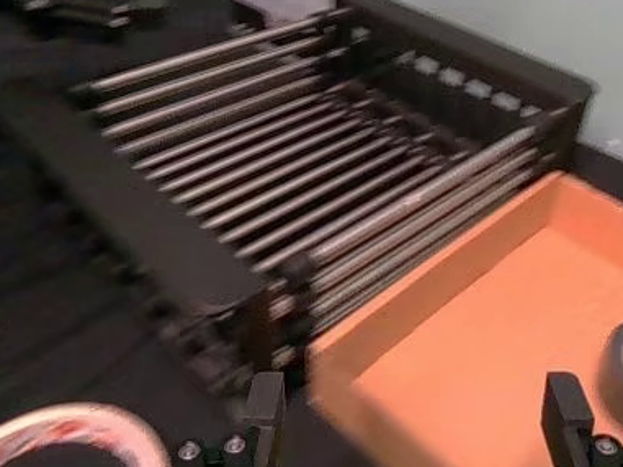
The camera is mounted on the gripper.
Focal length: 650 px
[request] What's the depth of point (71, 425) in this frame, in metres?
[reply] 0.291
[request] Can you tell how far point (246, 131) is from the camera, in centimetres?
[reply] 46.9
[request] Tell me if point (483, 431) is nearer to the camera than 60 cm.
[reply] yes
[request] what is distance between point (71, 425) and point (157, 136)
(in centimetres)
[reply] 19.9
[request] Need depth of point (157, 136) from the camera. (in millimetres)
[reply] 428
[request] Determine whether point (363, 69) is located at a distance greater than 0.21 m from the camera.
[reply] yes
